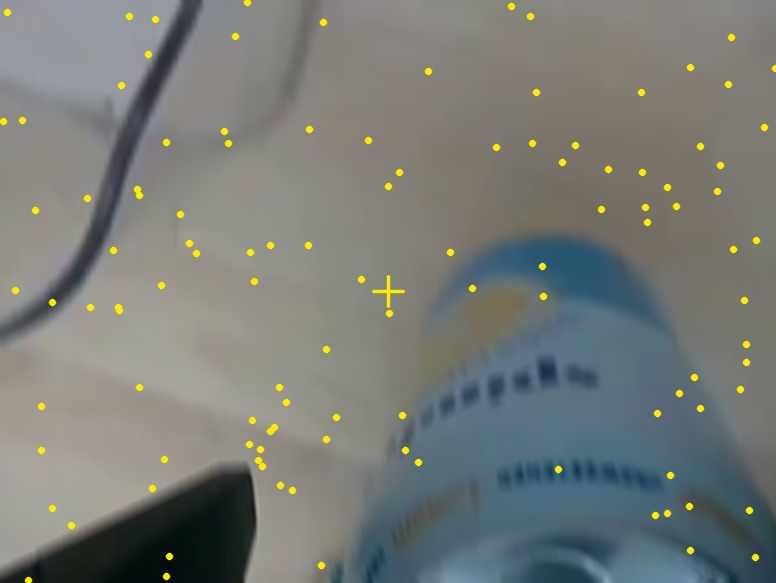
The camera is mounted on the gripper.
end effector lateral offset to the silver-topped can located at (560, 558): 2 mm to the right
